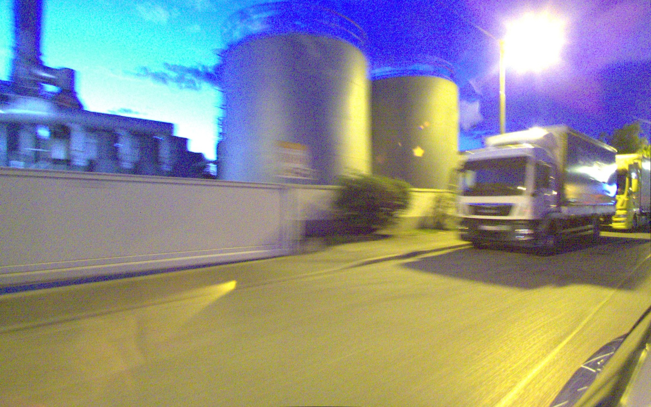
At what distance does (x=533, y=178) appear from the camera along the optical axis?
9.19 m

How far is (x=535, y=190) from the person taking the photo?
9.16m

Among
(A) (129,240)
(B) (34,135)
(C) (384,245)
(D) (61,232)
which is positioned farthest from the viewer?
(B) (34,135)

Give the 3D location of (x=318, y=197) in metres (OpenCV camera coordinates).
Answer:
(-0.08, -0.08, 11.51)

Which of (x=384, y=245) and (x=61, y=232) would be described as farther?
(x=384, y=245)

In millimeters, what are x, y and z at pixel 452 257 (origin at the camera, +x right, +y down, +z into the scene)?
(3461, 1484, 8881)

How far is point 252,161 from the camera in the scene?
13.2 m

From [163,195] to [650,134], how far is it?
43.4 m

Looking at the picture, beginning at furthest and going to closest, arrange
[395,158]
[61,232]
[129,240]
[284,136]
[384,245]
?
[395,158] > [284,136] > [384,245] > [129,240] > [61,232]

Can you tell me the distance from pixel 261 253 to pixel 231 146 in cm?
655

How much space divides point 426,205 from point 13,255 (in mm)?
14265

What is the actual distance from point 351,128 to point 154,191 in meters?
8.75

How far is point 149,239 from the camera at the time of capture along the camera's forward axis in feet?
23.3

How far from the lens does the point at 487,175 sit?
1130cm

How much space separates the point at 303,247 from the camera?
383 inches

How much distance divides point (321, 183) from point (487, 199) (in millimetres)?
5854

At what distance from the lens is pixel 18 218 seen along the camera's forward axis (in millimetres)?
5735

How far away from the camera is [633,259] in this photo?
8951 millimetres

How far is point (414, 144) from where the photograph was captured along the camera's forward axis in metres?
17.9

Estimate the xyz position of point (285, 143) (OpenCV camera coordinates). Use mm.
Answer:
(-1122, -1728, 10709)

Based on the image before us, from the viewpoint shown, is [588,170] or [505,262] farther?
[588,170]

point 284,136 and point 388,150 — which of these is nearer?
point 284,136

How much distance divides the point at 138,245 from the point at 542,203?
10343 mm
